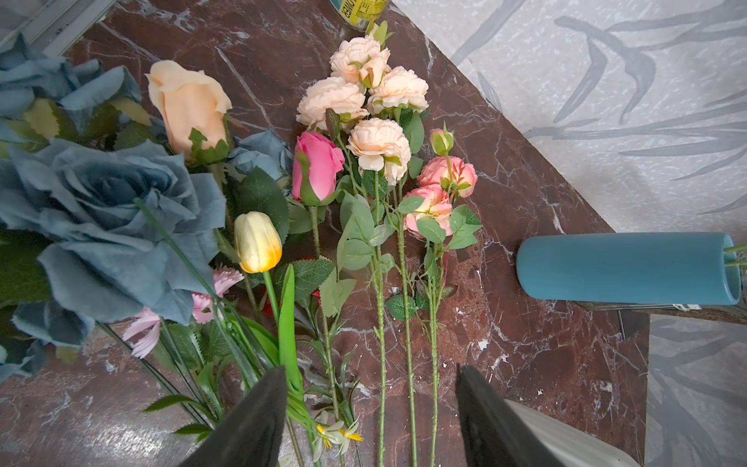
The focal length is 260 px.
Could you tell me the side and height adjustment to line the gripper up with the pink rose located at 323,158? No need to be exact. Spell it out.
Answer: four centimetres left, four centimetres up
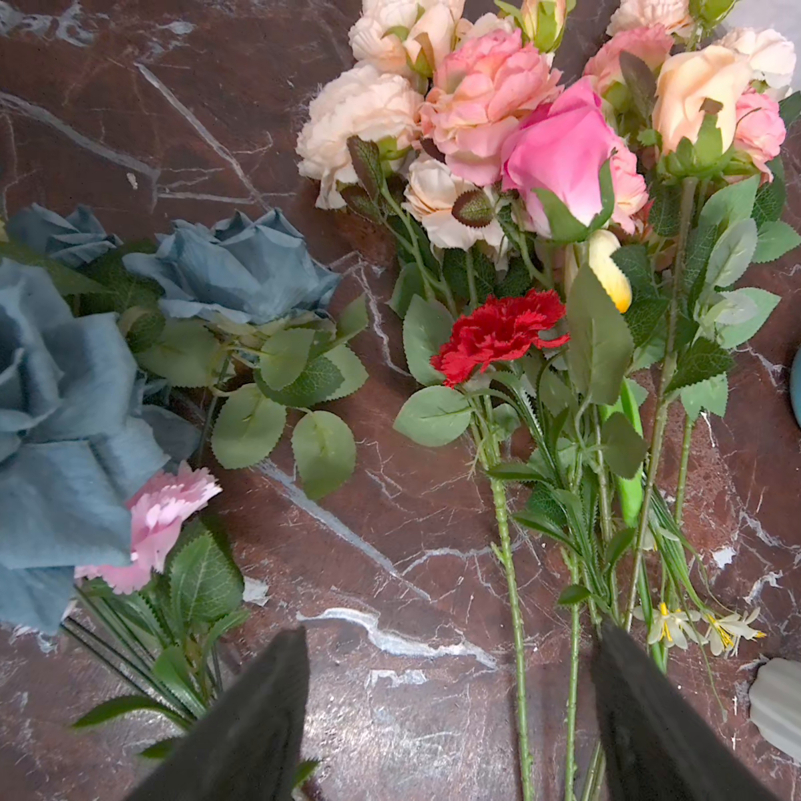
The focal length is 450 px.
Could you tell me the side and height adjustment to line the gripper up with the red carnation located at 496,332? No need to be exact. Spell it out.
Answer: two centimetres right, two centimetres up
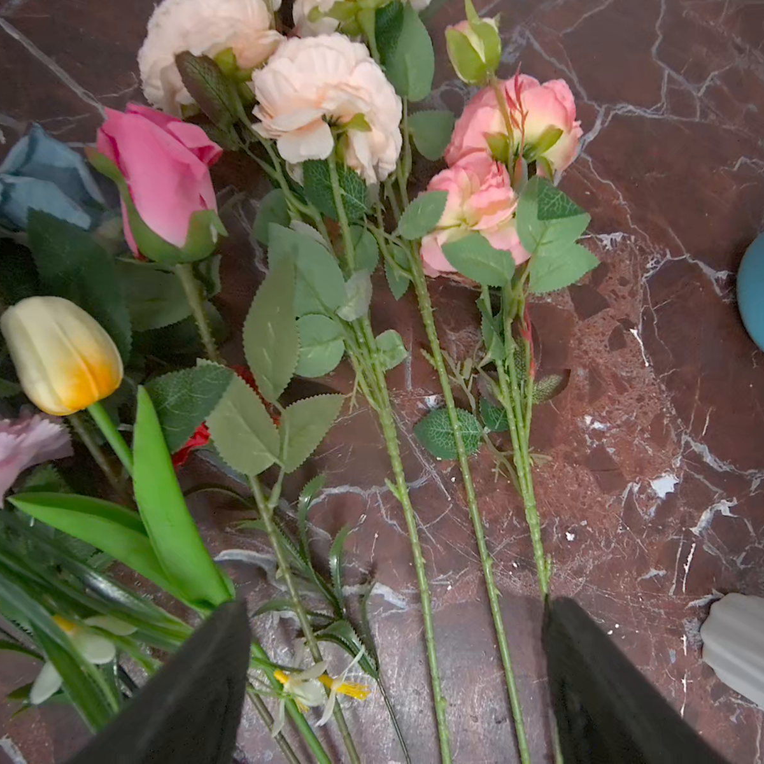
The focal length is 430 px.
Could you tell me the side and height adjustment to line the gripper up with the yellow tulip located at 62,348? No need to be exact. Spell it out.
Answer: thirteen centimetres left, two centimetres up
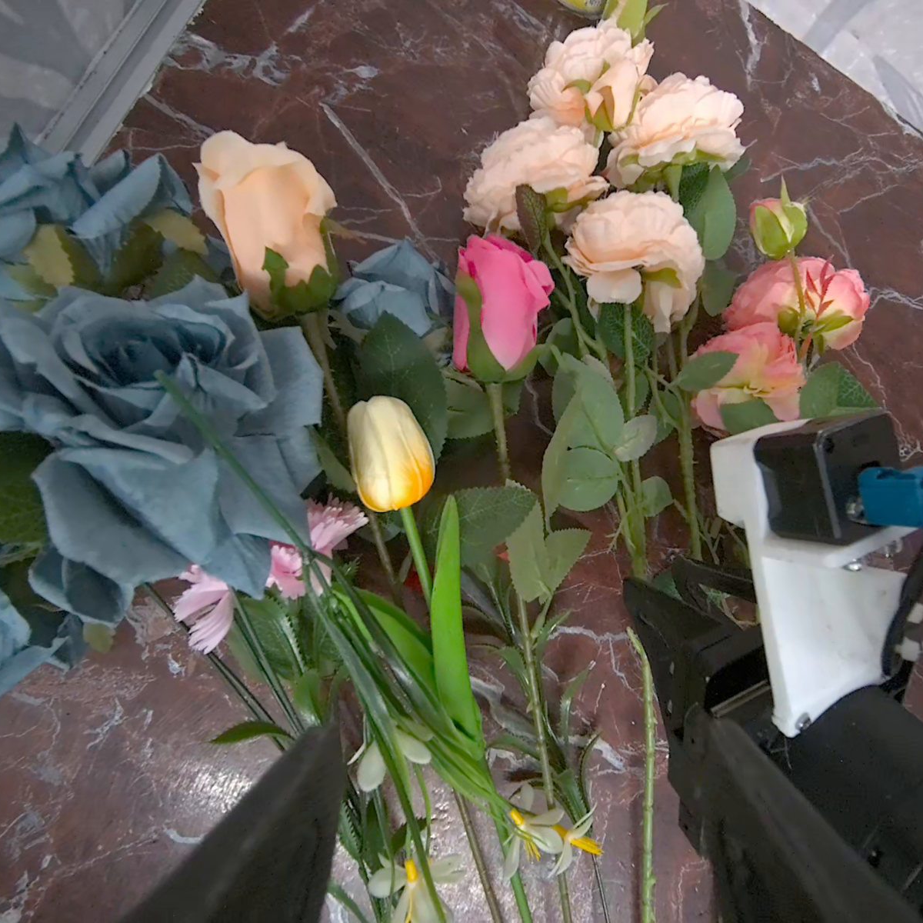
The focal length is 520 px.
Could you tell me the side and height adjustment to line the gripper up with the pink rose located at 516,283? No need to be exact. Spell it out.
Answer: zero centimetres left, five centimetres up
